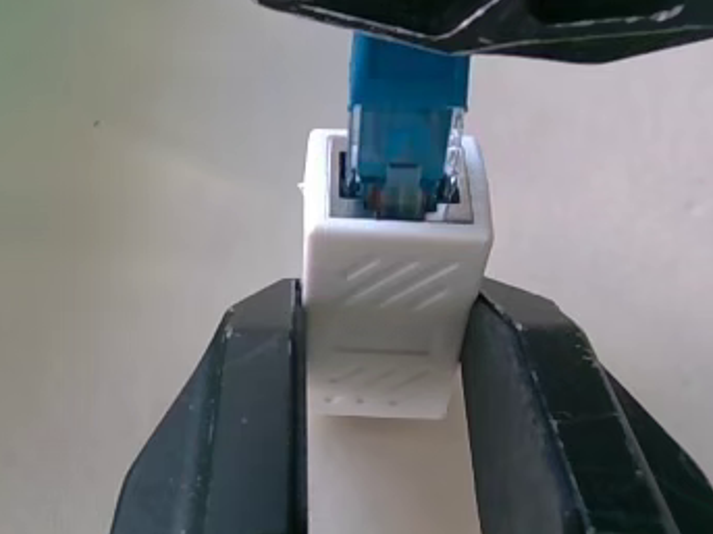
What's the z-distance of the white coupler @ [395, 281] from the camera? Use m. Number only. 0.090
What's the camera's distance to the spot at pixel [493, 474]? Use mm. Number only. 82
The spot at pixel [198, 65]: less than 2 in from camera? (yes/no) No
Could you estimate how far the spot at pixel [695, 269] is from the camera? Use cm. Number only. 12.7
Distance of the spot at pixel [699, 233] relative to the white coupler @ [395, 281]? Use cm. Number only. 6.4
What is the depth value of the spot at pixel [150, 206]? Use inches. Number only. 5.0
